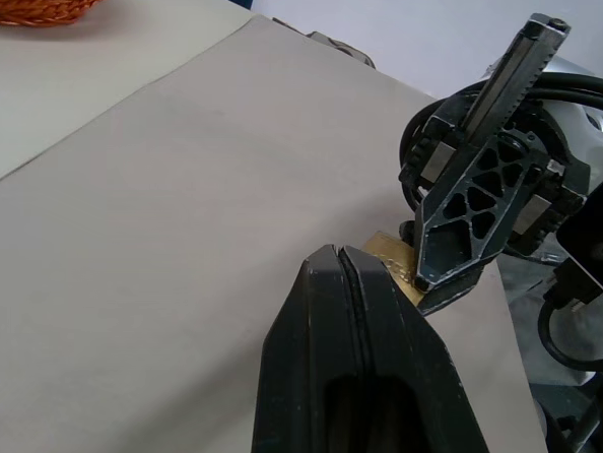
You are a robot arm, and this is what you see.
The camera sees point (532,173) at a depth of 134 millimetres.
Point (233,13) sits 625 millimetres from the camera.
The picture puts point (344,257) at a depth of 84 millimetres.
By my estimate, point (195,345) is 212 millimetres from the camera.
